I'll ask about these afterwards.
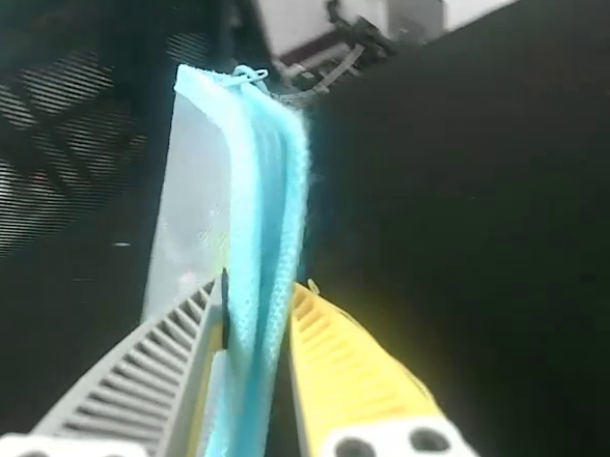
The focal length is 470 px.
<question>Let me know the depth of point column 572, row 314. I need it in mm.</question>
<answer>267 millimetres</answer>
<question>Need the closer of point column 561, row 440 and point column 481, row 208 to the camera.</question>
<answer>Point column 561, row 440</answer>
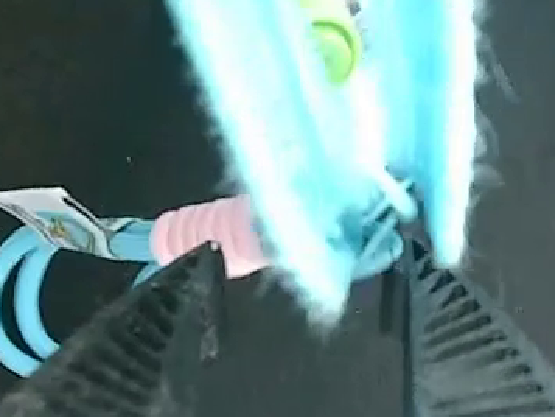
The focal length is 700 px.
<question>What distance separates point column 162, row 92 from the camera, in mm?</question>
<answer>234 millimetres</answer>
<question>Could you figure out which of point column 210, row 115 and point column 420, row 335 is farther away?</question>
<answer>Point column 210, row 115</answer>
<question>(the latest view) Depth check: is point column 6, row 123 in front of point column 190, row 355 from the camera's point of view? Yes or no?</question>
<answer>No</answer>
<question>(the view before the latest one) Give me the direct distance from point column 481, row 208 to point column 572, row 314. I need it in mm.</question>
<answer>90 millimetres</answer>
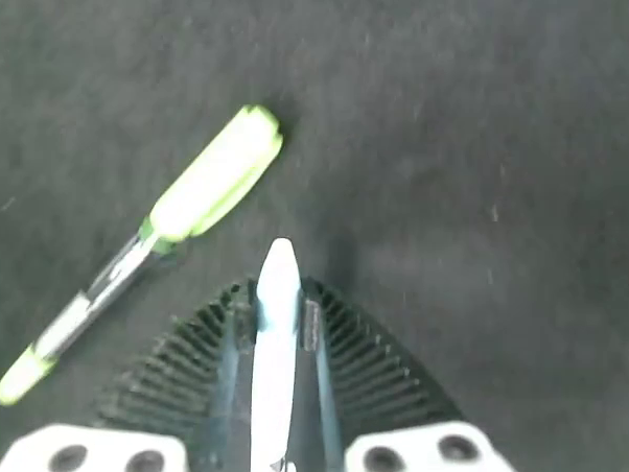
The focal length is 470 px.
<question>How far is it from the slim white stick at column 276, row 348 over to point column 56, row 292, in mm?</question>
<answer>76 millimetres</answer>
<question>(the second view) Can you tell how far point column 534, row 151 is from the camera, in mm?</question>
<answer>324 millimetres</answer>
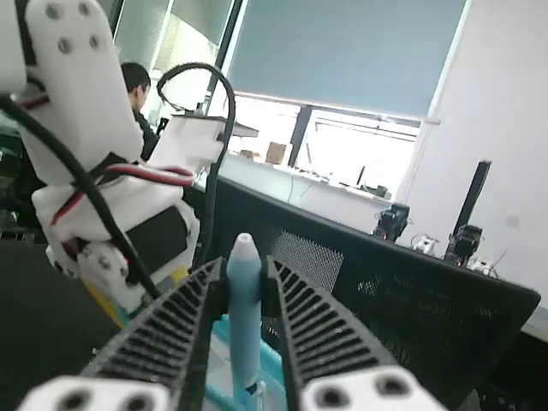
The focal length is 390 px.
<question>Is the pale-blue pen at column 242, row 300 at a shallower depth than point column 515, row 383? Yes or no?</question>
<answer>Yes</answer>
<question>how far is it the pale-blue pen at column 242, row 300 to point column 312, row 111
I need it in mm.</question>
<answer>2506 millimetres</answer>
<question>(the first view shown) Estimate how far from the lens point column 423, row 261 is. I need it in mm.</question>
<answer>312 millimetres</answer>
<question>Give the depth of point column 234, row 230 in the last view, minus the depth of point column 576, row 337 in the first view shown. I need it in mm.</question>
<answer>310 millimetres</answer>
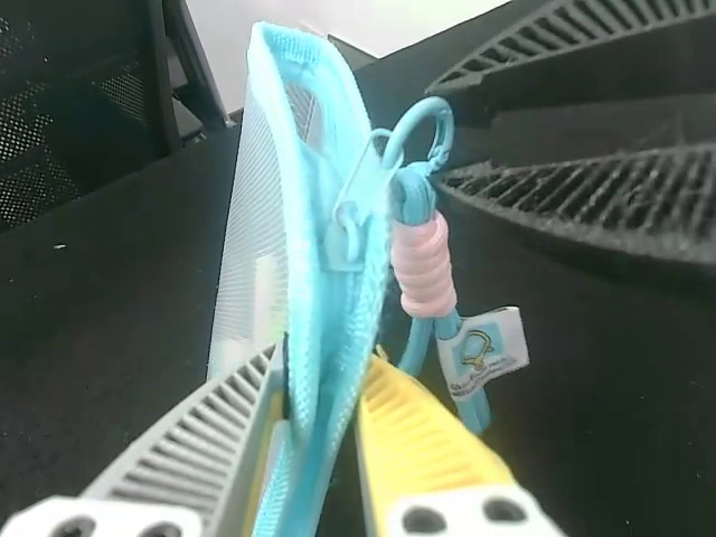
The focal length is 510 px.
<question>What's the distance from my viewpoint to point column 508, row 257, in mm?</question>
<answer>345 millimetres</answer>
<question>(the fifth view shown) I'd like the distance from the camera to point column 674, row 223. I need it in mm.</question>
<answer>90 millimetres</answer>
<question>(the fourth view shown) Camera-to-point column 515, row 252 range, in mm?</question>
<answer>1704 millimetres</answer>
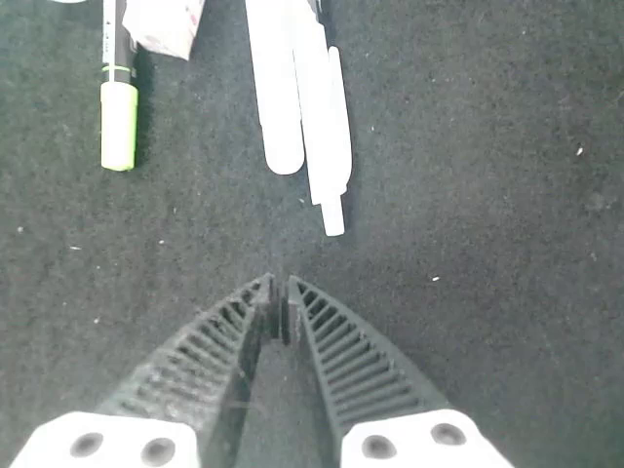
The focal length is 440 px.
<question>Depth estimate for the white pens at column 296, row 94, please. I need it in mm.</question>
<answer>143 millimetres</answer>
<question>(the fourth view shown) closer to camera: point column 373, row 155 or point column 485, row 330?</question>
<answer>Point column 485, row 330</answer>
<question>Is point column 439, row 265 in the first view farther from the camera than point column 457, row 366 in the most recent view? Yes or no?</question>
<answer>Yes</answer>
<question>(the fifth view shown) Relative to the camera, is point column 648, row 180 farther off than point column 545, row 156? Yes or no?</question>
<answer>No</answer>
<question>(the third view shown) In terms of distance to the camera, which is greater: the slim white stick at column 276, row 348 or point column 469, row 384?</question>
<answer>Point column 469, row 384</answer>
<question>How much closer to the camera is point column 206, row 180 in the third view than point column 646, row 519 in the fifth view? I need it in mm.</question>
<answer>104 millimetres</answer>
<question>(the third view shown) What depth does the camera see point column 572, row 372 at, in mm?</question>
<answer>157 millimetres</answer>
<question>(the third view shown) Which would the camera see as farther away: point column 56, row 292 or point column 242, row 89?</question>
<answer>Point column 56, row 292</answer>
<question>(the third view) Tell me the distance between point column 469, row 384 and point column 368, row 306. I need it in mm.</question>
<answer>47 millimetres</answer>
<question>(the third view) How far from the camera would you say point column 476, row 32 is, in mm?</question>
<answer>107 millimetres</answer>
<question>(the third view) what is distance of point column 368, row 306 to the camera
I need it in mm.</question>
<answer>148 millimetres</answer>
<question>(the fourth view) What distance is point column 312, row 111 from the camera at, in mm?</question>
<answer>2535 millimetres</answer>
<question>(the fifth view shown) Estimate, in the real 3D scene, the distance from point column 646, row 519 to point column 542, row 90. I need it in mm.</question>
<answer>209 millimetres</answer>
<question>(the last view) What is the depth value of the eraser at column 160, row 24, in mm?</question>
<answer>137 millimetres</answer>
